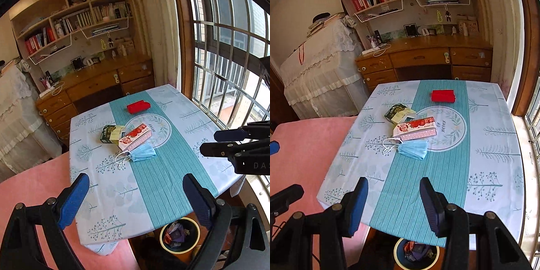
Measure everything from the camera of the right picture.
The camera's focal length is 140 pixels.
- Along whichever side is longest, how long is the strawberry-pictured drink carton at [415, 128] in centimetres? Roughly is fine. Say it as you would aloud.
- fourteen centimetres
- Give me the range from the camera to the strawberry-pictured drink carton at [415, 128]. Report lengths in centimetres. Roughly is fine. Say it as you would aloud.
- forty-two centimetres
- For a two-finger grasp, how wide is the strawberry-pictured drink carton at [415, 128] in centimetres? Roughly is fine. Say it as you would aloud.
- six centimetres
